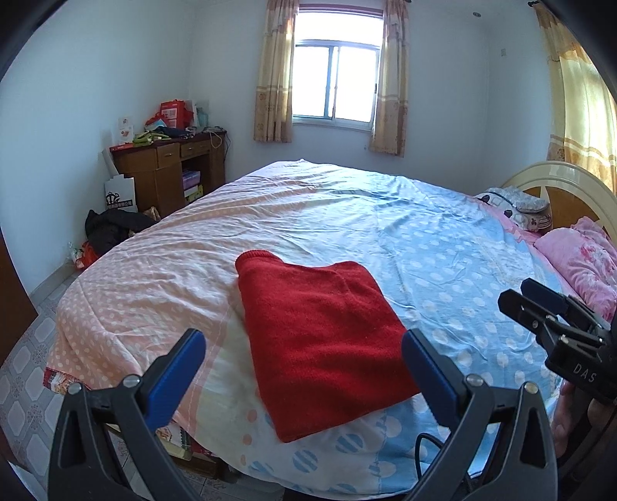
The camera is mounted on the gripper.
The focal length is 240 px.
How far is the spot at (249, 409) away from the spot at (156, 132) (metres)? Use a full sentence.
In the real scene, the spot at (249, 409) and the spot at (156, 132) are separated by 1.964 metres, point to point.
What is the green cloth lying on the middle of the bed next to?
The cloth on the middle of the bed is red, not green.
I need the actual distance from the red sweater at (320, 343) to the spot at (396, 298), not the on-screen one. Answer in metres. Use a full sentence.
Measured in 3D, the distance from the red sweater at (320, 343) to the spot at (396, 298) is 0.195 metres.
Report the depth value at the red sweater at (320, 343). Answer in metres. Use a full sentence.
The depth at the red sweater at (320, 343) is 0.247 metres.
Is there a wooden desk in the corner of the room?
Yes, there is one.
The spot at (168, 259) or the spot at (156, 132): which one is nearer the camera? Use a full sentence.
From the camera's viewpoint, the closer of the spot at (168, 259) and the spot at (156, 132) is the spot at (168, 259).
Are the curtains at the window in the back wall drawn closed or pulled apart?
They are pulled apart to the sides of the window.
